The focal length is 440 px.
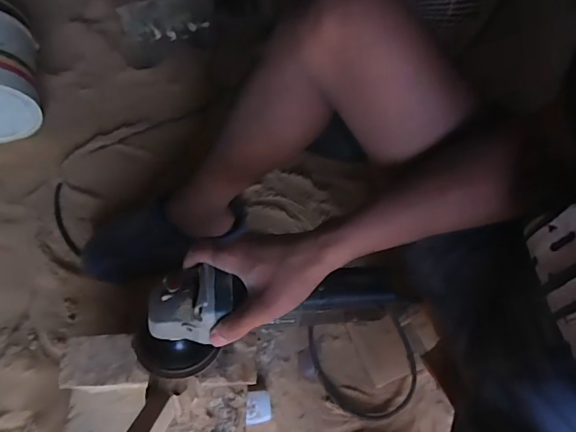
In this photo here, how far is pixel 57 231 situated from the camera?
78.9 centimetres

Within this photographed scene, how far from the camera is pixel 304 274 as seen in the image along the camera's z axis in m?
0.399

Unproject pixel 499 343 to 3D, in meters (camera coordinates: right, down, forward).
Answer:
(0.198, 0.120, 0.412)

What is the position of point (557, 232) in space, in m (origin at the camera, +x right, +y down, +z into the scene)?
(0.186, 0.011, 0.304)

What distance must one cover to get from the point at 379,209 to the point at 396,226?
0.021 meters

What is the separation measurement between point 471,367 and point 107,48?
0.923 metres

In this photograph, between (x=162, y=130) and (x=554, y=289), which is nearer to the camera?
(x=554, y=289)

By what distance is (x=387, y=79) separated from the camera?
42.9cm

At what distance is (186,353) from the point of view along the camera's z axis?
1.530 ft

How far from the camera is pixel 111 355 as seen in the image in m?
0.534

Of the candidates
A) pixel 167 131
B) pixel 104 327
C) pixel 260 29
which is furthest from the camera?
pixel 260 29

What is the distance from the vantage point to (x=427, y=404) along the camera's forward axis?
26.77 inches

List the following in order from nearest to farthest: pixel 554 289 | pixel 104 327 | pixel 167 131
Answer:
pixel 554 289, pixel 104 327, pixel 167 131

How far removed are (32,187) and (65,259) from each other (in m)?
0.162

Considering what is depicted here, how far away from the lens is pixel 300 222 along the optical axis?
82.8cm

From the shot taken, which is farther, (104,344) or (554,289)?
(104,344)

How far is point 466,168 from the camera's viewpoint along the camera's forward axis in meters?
0.392

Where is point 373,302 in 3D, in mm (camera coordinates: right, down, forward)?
(88, 90, 452)

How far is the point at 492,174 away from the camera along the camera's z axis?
38.6 cm

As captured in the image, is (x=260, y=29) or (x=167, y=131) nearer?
(x=167, y=131)

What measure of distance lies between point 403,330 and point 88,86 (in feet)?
2.615

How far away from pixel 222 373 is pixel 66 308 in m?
0.346

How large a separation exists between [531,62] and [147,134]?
26.20 inches
